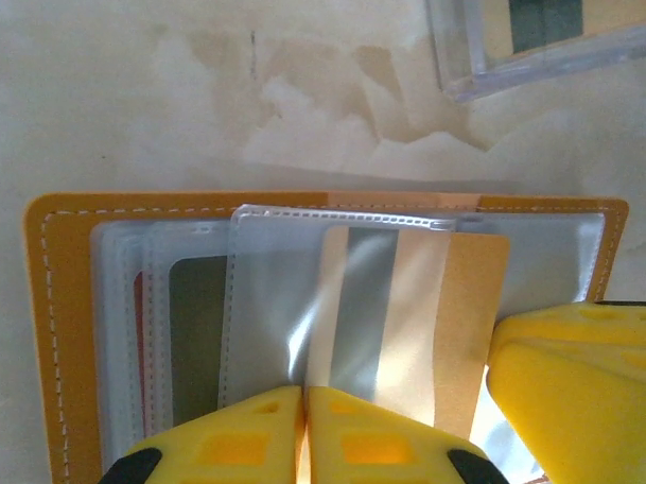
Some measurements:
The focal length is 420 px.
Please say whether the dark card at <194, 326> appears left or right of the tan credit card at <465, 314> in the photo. left
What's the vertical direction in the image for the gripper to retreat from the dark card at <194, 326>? down
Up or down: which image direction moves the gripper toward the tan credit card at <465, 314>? up
